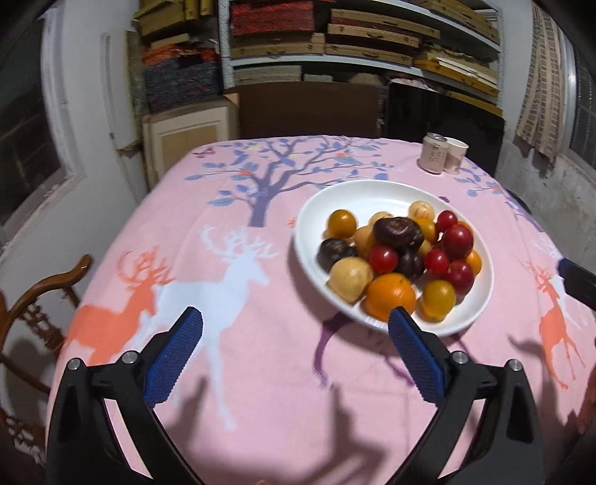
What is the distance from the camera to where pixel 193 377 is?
161mm

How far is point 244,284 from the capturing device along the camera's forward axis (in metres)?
0.236

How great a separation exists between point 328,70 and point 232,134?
697 millimetres

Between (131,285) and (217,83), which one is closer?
(131,285)

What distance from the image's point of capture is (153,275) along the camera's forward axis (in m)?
0.240

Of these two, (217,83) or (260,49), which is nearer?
(260,49)

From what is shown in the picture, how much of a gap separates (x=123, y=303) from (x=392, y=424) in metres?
0.299

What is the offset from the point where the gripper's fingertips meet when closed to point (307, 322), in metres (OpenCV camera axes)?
(0.012, 0.037, 0.078)

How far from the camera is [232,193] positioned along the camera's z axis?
1.262ft

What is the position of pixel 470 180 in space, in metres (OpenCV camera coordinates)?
(0.445, -0.165, 0.439)

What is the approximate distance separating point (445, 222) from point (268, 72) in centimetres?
131.9

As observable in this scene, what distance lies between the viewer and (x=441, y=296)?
0.176 m

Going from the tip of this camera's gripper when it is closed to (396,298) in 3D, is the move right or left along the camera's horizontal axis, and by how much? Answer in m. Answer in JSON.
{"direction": "right", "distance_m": 0.084}

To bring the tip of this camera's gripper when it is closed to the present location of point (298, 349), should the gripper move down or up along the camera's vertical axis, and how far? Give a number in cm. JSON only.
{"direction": "down", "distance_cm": 5.6}

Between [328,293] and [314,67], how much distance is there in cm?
138.3

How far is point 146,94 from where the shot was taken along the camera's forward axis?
3.497ft

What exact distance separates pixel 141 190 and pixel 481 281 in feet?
5.644

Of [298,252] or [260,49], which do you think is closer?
[298,252]

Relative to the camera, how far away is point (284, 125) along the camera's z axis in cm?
119.5

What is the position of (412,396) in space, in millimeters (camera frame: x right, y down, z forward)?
(101, 128, 146)

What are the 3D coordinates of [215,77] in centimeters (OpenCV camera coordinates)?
(-48.8, -103.5, 106.8)

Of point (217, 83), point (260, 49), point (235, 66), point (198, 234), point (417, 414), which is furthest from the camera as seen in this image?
point (217, 83)

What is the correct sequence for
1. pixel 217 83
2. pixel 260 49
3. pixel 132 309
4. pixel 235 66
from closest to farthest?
pixel 132 309 → pixel 260 49 → pixel 235 66 → pixel 217 83

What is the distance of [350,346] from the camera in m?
0.189

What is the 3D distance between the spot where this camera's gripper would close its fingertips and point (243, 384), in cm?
9.5

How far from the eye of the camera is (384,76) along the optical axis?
1058mm

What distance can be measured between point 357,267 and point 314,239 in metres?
0.086
